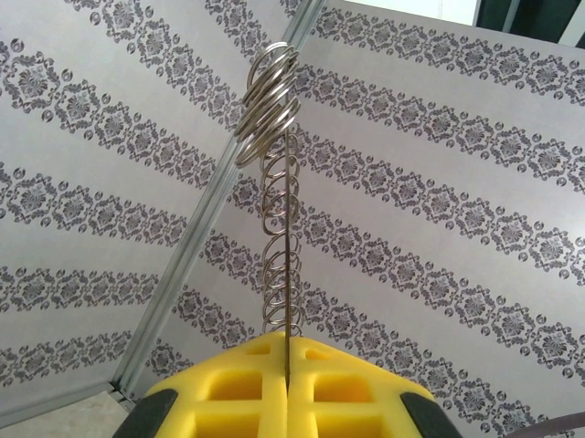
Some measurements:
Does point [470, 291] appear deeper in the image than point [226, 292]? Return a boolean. false
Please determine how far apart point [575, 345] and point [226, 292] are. about 60.2 cm
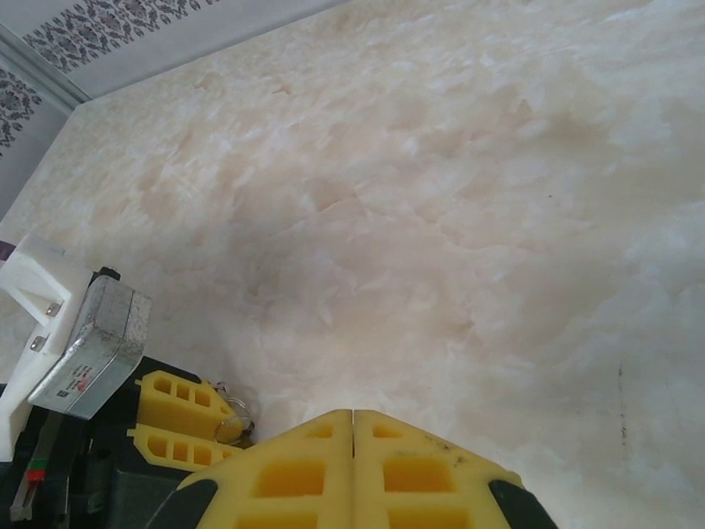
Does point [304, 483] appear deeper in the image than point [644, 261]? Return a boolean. false
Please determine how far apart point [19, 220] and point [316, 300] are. about 56.8 cm
